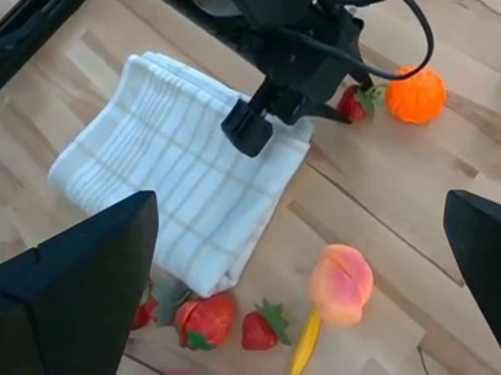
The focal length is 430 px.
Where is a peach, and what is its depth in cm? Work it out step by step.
Location: (341, 277)
Endpoints: (326, 322), (354, 250)
Size in the image = √((354 − 326)² + (322 − 250)²) = 77 px
Physical size ≈ 5.8 cm
Depth = focal length × physical size ÷ size in the image = 430 × 5.8 ÷ 77 = 32.4 cm
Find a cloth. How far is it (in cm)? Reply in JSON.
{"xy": [152, 145], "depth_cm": 44.6}
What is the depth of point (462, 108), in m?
0.391
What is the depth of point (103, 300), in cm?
7.7
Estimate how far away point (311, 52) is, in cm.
28.4
